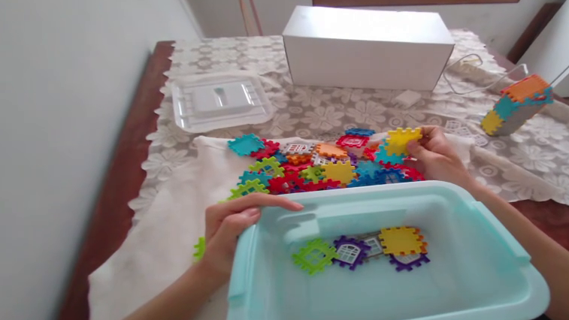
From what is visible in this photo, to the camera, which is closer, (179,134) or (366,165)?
(366,165)

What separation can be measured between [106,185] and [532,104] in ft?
2.45

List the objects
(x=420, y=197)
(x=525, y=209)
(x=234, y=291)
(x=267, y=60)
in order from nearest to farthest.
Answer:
1. (x=234, y=291)
2. (x=420, y=197)
3. (x=525, y=209)
4. (x=267, y=60)

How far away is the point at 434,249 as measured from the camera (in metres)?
0.26

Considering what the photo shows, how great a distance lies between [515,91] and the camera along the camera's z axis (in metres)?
0.36

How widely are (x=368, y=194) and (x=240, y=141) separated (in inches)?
10.84

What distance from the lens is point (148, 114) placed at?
2.003 feet

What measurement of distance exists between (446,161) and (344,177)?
0.491 ft

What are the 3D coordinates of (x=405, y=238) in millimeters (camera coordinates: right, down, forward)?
(161, 139, 275)

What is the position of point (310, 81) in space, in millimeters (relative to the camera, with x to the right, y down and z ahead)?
(73, -247, 633)

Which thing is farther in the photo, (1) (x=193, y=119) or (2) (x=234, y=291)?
(1) (x=193, y=119)

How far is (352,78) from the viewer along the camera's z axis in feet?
1.95

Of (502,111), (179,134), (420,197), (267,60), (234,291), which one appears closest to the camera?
(234,291)

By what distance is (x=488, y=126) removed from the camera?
0.42m

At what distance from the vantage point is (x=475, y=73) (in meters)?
0.58

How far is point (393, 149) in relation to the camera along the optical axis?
32.2 centimetres

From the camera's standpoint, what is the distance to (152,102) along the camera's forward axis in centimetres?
64.1

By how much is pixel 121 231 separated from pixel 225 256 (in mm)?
260

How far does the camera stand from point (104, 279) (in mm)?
339

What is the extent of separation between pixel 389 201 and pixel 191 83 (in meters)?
0.59

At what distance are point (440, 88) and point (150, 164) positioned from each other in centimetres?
66.7

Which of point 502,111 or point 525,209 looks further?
point 502,111

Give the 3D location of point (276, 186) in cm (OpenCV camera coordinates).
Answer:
(-0.9, 5.6, 37.6)
